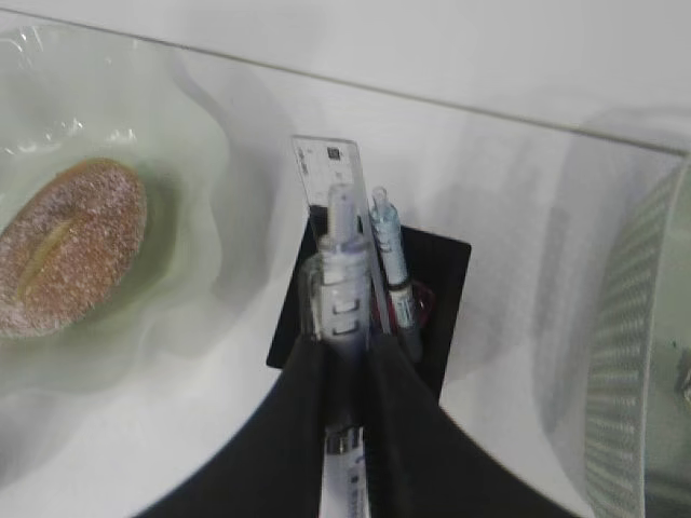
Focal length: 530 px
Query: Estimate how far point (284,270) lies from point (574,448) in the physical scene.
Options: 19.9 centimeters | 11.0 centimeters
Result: 19.9 centimeters
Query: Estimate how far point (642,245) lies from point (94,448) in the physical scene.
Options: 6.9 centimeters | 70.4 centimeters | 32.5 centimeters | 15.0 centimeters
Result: 32.5 centimeters
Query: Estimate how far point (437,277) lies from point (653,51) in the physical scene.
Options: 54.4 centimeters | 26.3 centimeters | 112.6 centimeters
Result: 26.3 centimeters
